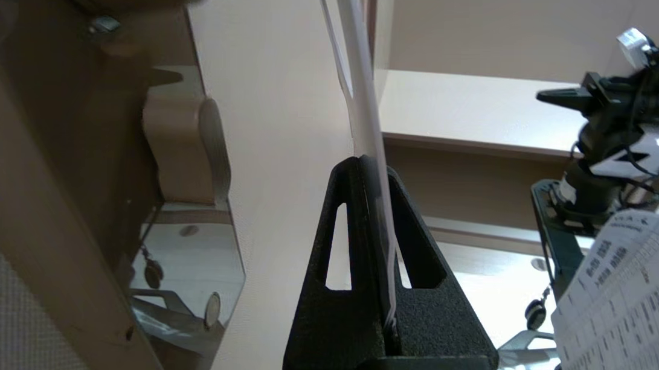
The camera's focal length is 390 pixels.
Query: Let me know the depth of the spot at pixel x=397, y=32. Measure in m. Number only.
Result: 1.47
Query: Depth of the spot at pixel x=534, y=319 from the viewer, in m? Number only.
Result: 0.68
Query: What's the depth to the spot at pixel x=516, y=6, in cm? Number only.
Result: 134
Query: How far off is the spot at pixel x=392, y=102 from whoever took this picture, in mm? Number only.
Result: 1356
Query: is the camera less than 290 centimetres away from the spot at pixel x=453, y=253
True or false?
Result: True.
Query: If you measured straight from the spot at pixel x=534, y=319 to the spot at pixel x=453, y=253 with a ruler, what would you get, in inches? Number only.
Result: 27
